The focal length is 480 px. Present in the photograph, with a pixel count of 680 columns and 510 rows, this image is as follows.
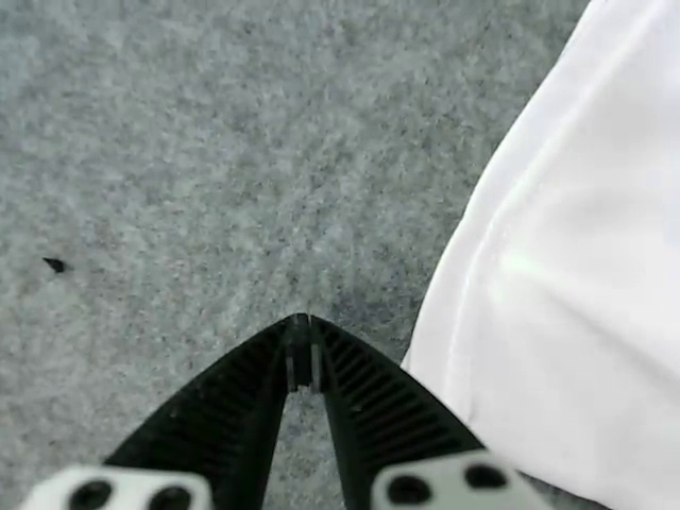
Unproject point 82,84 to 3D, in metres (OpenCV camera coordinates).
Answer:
(-0.070, -0.047, 0.140)

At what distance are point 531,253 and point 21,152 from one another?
149 millimetres

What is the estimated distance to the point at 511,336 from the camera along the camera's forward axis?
138mm

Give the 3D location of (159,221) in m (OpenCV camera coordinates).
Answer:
(-0.049, -0.008, 0.143)

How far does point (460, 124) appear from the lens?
0.141 meters

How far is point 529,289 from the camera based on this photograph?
0.442 feet

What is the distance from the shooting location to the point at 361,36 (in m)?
0.138

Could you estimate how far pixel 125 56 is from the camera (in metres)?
0.139

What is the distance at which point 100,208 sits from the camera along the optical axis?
143 mm

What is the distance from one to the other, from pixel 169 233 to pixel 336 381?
0.072 m

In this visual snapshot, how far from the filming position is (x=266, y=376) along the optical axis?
10.5 centimetres

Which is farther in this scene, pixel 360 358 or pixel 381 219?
pixel 381 219

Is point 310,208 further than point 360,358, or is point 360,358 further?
point 310,208

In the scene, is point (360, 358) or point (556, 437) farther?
point (556, 437)

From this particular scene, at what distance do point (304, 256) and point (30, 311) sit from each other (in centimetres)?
8.4

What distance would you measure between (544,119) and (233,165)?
0.297ft

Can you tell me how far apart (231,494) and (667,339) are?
12.4 cm

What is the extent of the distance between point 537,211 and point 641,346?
0.159 feet

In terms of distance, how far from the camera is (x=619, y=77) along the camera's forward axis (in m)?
0.135

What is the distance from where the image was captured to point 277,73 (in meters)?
0.139

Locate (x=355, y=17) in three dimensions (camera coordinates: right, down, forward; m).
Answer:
(0.008, -0.066, 0.138)
